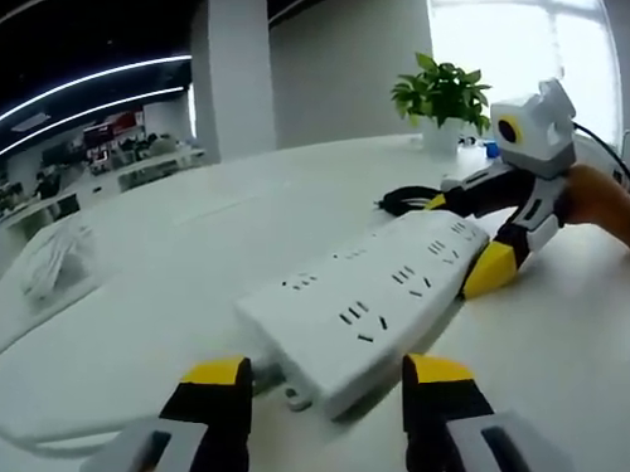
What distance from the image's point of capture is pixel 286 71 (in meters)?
2.838

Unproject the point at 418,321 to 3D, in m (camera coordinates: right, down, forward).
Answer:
(0.054, 0.045, 0.128)

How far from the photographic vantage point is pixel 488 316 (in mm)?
147

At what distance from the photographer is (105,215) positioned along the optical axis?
0.479 metres

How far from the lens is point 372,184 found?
0.467m

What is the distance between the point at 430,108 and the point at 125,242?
0.913 m

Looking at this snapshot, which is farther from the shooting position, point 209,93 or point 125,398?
point 209,93

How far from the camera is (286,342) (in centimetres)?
11.6

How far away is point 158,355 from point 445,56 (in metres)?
2.355

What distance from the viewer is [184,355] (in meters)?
0.142

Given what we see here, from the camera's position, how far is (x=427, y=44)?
158.2 centimetres

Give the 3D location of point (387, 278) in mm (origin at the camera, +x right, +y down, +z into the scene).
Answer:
(43, 25, 153)

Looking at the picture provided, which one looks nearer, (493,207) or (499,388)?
(499,388)

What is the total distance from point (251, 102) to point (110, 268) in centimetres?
273.2

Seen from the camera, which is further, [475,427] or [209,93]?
[209,93]

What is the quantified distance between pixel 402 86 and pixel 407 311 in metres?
1.018

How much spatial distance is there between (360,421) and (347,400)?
0.015m

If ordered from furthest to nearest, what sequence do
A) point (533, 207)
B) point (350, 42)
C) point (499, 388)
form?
1. point (350, 42)
2. point (533, 207)
3. point (499, 388)

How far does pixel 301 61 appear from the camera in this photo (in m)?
2.602

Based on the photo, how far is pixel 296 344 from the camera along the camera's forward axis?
0.115m

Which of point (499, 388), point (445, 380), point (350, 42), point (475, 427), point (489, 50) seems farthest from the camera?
point (350, 42)

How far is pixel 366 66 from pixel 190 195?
228.4 cm

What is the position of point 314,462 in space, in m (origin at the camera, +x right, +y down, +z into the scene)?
(-0.001, 0.098, 0.084)
